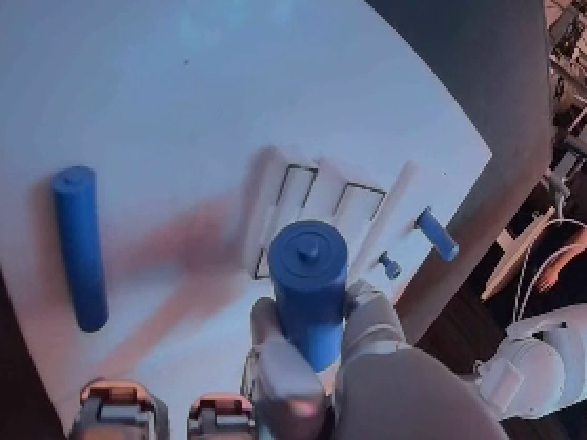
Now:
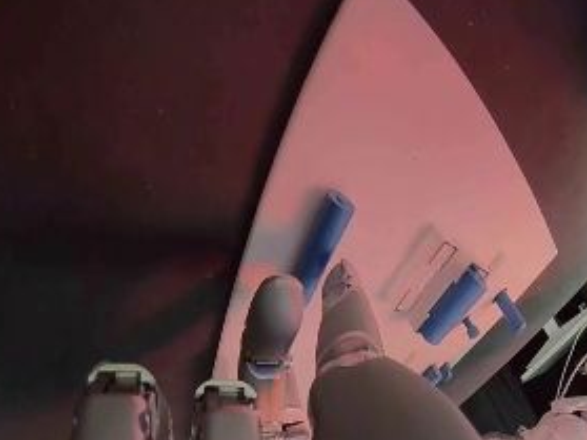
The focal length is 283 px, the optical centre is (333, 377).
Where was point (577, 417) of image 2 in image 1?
[538, 340]
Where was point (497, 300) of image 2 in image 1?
[420, 225]
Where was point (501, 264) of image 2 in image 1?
[411, 177]
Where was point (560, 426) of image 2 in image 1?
[519, 355]
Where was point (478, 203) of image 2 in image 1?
[345, 101]
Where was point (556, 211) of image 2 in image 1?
[481, 102]
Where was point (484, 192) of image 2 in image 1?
[351, 83]
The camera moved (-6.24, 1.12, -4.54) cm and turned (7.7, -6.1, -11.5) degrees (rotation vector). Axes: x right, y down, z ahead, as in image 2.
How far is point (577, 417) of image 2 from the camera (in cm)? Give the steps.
Match in image 1: (538, 340)
Lens distortion: too large to triangulate
Estimated depth: about 33.5 cm
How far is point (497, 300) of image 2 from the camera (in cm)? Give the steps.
Match in image 1: (420, 225)
Lens distortion: too large to triangulate
Estimated depth: about 28.2 cm
